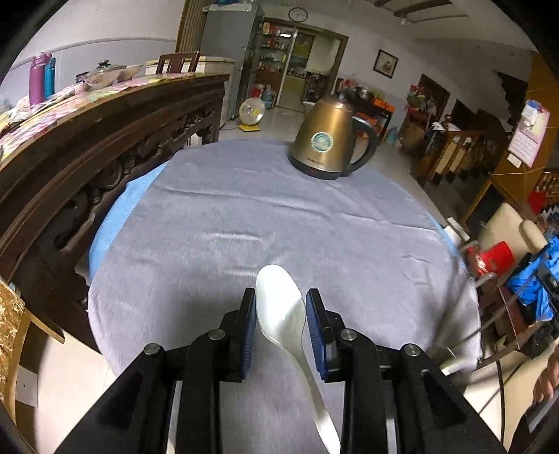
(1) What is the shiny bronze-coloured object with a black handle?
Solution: It is a kettle.
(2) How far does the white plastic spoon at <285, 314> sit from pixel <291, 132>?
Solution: 301cm.
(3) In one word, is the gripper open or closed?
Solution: Open
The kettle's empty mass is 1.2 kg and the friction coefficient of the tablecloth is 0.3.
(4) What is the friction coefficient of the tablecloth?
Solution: The tablecloth's friction coefficient is 0.3.
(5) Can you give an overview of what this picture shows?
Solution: A black robotic gripper reaches over a covered table in a cluttered room, with a white spoon near its fingers and a metallic kettle toward the far end. A dark carved wooden piece of furniture stands on the left, and an open doorway is visible in the background.
